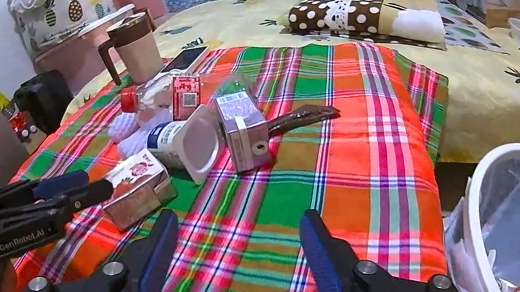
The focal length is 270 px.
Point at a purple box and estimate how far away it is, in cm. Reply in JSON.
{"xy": [246, 134], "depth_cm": 23.3}
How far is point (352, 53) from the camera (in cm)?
39.0
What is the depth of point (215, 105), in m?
0.267
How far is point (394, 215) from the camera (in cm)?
18.4
